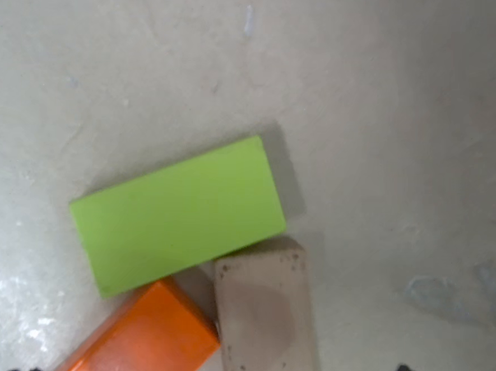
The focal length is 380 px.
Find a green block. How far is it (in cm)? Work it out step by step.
Location: (171, 220)
Endpoints: (86, 250), (274, 183)
Size in pixels = √((274 - 86)² + (250 - 183)²) = 200 px
Actual size ≈ 6.0 cm
Depth = focal length × actual size / size in pixels = 380 × 6.0 / 200 = 11.4 cm
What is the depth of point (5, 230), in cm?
12.4
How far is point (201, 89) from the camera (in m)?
0.126
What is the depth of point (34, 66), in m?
0.120
